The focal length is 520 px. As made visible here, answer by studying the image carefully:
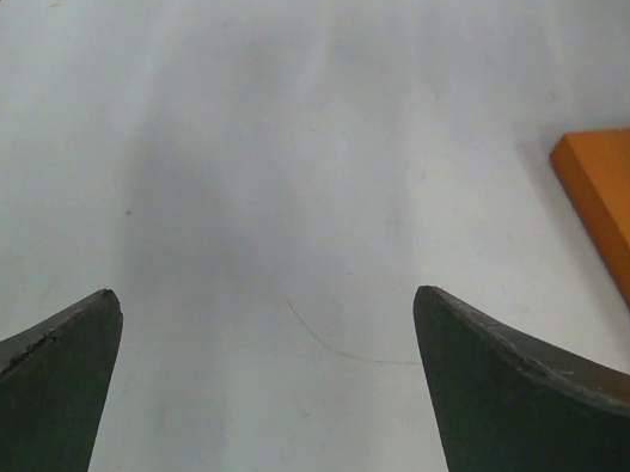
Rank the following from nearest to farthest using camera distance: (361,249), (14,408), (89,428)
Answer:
(14,408)
(89,428)
(361,249)

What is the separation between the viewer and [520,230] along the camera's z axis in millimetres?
281

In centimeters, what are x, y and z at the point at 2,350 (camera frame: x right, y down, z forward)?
(-6.0, 2.2, 9.3)

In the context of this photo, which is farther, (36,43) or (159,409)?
(36,43)

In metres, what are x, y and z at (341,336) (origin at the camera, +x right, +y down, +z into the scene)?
(0.011, 0.046, 0.237)

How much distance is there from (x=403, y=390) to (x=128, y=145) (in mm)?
198

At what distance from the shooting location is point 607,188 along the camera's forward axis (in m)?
0.28

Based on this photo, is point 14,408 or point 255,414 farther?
point 255,414

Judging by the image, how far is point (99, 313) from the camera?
12.7 cm

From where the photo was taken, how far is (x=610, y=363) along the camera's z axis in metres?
0.24

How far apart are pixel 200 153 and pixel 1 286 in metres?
0.12

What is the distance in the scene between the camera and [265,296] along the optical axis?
9.60 inches

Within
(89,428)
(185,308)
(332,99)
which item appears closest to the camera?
(89,428)

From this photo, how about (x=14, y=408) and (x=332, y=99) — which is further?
(x=332, y=99)

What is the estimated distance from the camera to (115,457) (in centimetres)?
19.8

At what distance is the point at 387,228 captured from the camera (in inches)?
10.73

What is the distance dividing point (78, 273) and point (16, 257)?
3.4 centimetres

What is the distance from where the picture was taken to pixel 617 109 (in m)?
0.34

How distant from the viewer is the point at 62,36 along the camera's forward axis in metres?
0.34

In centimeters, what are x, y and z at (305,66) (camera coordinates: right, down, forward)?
(-0.7, -11.2, 33.9)

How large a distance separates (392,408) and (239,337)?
0.07 m

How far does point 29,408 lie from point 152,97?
0.26 meters

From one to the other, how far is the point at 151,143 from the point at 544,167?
22.7cm
